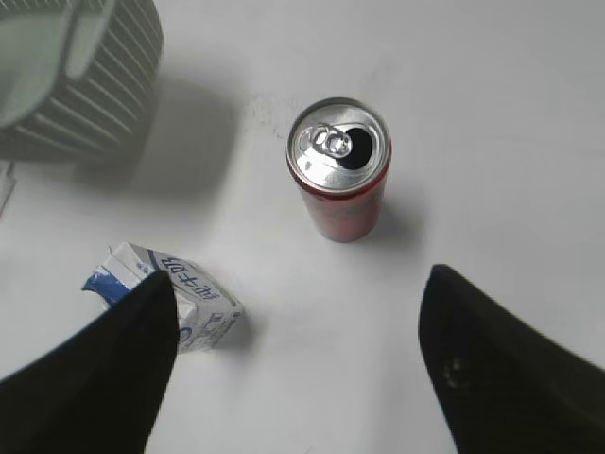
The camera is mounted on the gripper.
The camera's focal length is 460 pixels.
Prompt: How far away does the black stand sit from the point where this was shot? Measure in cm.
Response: No black stand in this image

Prompt: what depth is the can at
Measure in cm.
Response: 23.6 cm

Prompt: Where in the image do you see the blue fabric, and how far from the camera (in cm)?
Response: Not in this picture

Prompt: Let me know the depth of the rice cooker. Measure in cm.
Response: Not in this picture

